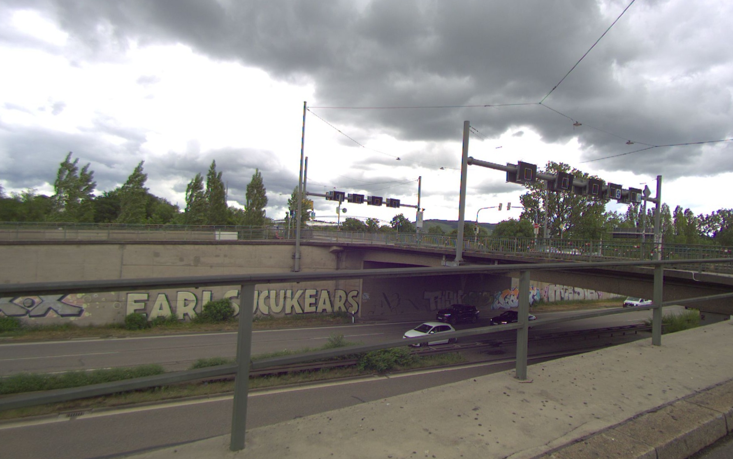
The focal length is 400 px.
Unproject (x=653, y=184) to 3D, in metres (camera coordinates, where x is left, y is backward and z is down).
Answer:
(-27.10, -38.15, -4.04)

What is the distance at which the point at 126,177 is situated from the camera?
38.7 m

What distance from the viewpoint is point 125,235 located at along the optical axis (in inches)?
1360

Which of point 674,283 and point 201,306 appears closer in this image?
point 674,283

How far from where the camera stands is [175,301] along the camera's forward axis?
30597 mm

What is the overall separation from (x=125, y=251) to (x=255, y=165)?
61.4 feet

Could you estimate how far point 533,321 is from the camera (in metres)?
38.1

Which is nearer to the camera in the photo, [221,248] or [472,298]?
[221,248]

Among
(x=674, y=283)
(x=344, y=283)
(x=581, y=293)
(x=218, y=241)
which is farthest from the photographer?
(x=581, y=293)

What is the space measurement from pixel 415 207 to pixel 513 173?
3552 cm

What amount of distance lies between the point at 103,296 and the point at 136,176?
14330mm

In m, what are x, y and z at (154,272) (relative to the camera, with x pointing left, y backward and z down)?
(15.63, -29.94, 3.02)

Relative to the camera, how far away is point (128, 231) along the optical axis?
34689 millimetres

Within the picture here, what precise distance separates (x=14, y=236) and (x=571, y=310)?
52.4m

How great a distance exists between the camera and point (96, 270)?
28.2m

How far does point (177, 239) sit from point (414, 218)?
3970 centimetres

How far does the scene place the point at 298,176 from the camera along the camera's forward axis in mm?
35057

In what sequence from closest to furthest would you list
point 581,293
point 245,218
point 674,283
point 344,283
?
point 674,283
point 344,283
point 245,218
point 581,293

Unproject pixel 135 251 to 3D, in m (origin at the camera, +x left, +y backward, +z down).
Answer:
(16.73, -29.37, 1.54)

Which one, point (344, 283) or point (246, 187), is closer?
point (344, 283)

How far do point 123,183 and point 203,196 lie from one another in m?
9.93

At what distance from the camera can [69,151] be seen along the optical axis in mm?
37032

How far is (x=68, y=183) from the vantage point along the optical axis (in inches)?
1417
